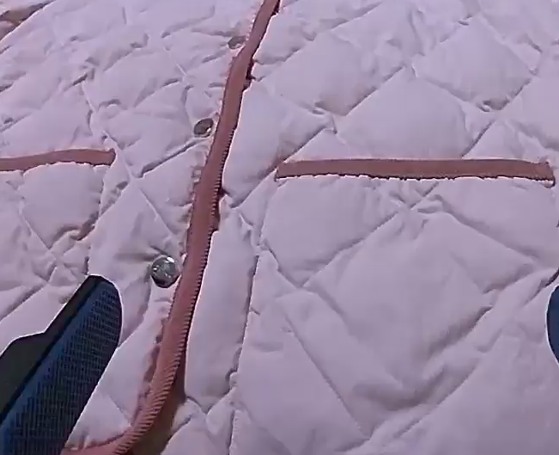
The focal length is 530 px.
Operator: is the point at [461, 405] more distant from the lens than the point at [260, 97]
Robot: No.
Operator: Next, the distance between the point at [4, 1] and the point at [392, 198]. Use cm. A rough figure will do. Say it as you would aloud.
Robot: Fifty-two centimetres.
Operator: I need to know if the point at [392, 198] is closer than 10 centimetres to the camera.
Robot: No.
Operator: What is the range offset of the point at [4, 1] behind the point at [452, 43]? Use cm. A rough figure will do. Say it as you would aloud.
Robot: Nineteen centimetres.
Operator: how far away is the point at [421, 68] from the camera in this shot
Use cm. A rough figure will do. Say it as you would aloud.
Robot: Thirty-one centimetres.
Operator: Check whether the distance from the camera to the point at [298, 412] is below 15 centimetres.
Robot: No.
